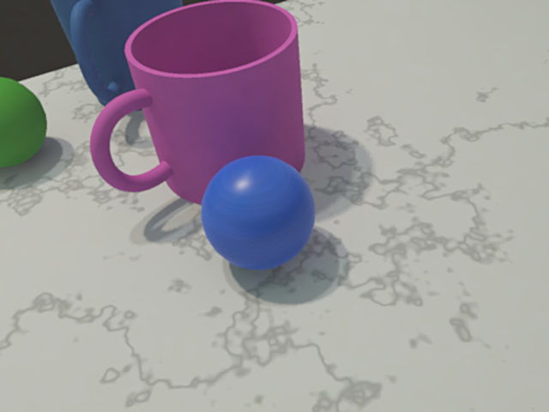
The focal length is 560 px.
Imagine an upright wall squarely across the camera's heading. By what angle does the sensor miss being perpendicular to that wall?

~49°.

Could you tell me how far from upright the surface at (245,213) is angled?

~40°.

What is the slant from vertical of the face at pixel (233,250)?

~1°.

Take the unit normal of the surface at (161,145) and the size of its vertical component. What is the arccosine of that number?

~88°.

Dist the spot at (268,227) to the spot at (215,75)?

~3.1 inches.

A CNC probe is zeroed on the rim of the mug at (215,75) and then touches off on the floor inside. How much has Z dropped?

~3.1 inches.

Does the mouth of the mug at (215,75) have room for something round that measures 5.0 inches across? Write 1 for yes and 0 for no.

0

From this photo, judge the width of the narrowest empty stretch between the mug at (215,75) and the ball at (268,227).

~0.5 inches.

